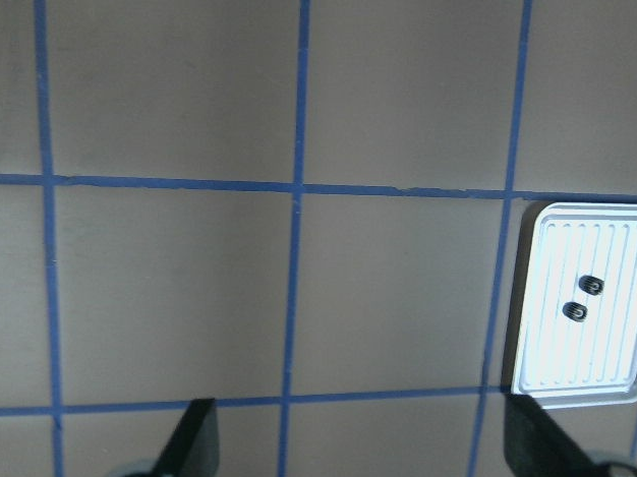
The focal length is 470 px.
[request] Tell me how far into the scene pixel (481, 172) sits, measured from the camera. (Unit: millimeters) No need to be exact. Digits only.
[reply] 520
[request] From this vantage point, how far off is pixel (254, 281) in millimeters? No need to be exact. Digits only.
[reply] 503
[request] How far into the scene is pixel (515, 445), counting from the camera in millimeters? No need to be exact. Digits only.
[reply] 136
